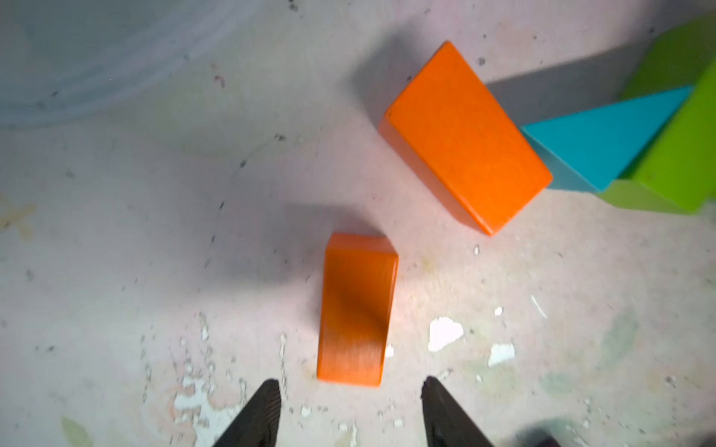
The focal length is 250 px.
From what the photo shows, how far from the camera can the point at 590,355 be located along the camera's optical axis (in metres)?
0.139

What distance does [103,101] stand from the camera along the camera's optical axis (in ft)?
0.370

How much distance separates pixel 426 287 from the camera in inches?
5.17

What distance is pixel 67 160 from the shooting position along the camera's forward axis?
119 mm

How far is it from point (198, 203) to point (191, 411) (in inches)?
4.80

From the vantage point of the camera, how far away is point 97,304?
0.137m

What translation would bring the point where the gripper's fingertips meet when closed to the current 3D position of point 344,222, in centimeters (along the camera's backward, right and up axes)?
(-2.9, -0.4, 5.6)

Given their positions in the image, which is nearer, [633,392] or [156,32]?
[156,32]

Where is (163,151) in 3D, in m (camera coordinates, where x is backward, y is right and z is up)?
(-0.118, -0.089, 0.037)

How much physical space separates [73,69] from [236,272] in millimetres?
109

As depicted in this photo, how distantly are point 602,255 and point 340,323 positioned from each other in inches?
5.31

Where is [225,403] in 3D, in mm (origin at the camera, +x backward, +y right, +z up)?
(-151, -77, -95)

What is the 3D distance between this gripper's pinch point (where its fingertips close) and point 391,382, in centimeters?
6.3

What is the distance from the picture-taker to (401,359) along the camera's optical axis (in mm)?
142

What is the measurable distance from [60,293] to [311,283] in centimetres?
13.8

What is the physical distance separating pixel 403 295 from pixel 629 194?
102 millimetres

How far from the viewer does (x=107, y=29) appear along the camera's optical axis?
0.348 ft

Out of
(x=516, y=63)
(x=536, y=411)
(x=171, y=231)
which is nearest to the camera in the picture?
(x=516, y=63)

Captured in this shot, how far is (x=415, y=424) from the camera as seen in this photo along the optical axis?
15.3cm

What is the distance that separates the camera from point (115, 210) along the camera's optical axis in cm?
12.5

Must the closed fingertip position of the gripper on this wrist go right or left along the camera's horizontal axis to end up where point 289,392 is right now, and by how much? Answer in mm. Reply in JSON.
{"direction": "left", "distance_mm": 37}

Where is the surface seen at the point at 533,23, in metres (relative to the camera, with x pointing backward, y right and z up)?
(-0.103, 0.074, 0.081)

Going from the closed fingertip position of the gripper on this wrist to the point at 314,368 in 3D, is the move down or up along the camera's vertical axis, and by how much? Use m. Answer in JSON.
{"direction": "down", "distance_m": 0.022}

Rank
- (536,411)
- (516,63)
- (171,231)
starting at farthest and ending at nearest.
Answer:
1. (536,411)
2. (171,231)
3. (516,63)

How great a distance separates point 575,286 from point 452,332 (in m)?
0.067

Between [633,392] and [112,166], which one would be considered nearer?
[112,166]

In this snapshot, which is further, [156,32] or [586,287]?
[586,287]
